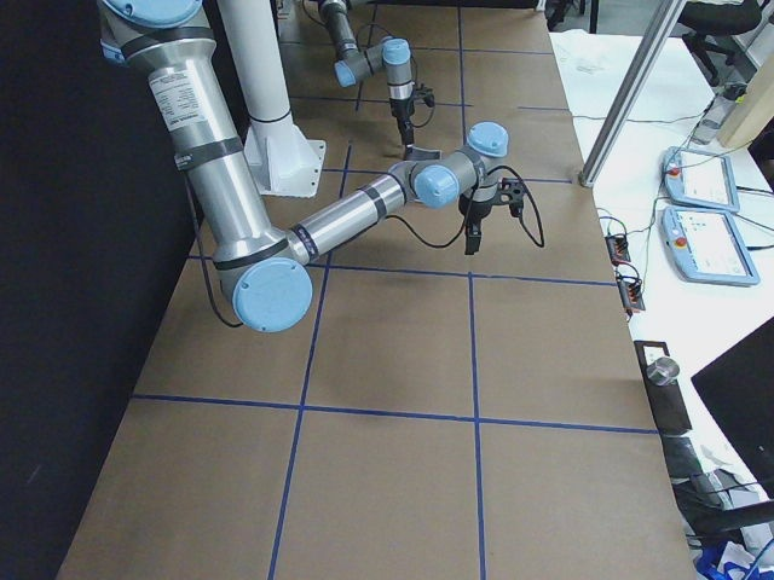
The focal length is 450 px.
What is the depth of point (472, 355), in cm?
109.6
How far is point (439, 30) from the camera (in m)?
2.040
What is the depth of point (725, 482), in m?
1.013
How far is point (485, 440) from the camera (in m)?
0.979
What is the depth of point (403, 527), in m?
0.884
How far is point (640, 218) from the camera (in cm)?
150.4
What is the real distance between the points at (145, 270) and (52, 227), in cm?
38.8
